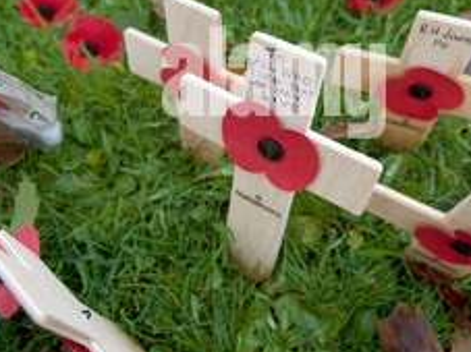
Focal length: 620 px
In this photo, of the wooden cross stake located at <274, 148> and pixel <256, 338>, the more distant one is pixel <256, 338>.
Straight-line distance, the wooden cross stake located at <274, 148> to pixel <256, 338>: 3.3 in.
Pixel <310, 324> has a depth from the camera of 9.4 in.
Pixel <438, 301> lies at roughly 9.8 in from the camera.
